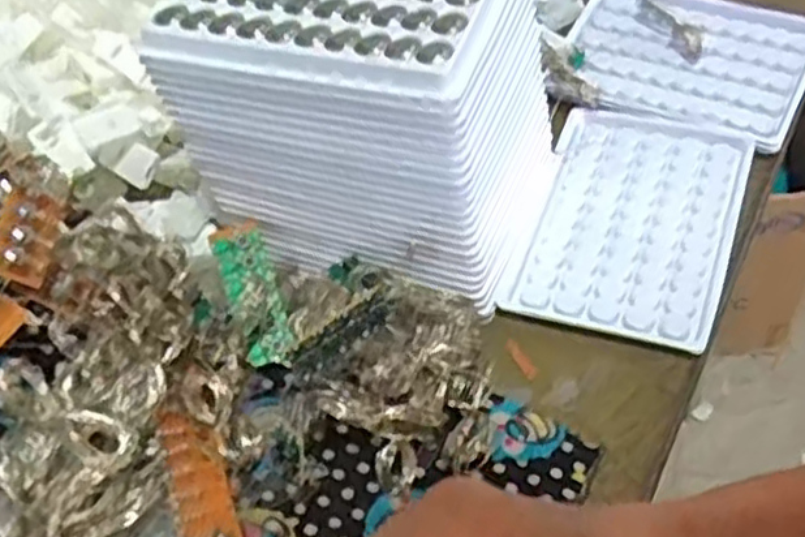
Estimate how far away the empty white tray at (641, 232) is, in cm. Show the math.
Edge pixels: (649, 117), (600, 333)
Physical span: about 10.5 cm
Span in the image = sqrt((649 - 600)^2 + (333 - 117)^2) = 221 px
Focal length: about 880 px
Depth = focal length * physical span / span in the image = 880 * 10.5 / 221 = 41.8 cm
